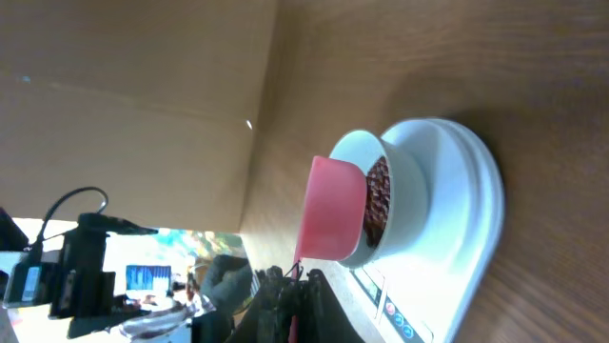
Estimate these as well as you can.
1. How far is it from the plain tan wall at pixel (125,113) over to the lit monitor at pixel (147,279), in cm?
About 198.6 centimetres, straight-line.
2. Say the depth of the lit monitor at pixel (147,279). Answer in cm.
The depth is 245.1 centimetres.
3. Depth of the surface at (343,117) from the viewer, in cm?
It's roughly 48.2 centimetres from the lens.
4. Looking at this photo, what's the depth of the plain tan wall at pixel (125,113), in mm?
Roughly 910 millimetres.
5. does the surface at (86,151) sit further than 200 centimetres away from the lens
no
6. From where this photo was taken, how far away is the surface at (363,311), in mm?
The camera is 377 millimetres from the surface at (363,311).
